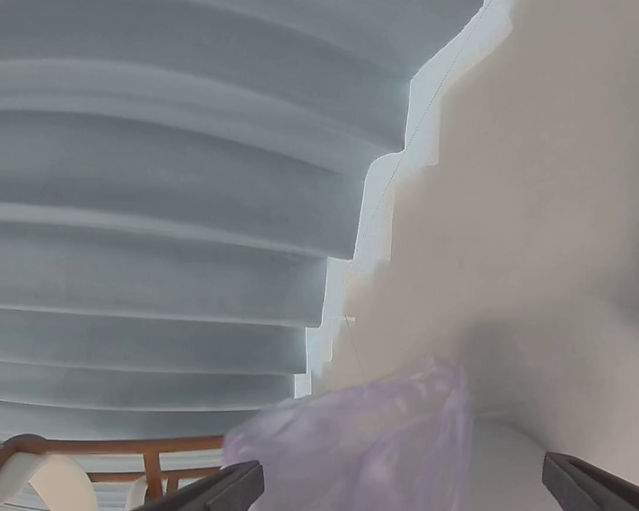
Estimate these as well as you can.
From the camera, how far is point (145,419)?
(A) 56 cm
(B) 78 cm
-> B
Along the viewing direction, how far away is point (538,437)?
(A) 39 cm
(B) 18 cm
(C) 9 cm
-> B
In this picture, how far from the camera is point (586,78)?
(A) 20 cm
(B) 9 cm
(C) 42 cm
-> A
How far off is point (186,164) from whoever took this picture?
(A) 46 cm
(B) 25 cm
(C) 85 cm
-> A
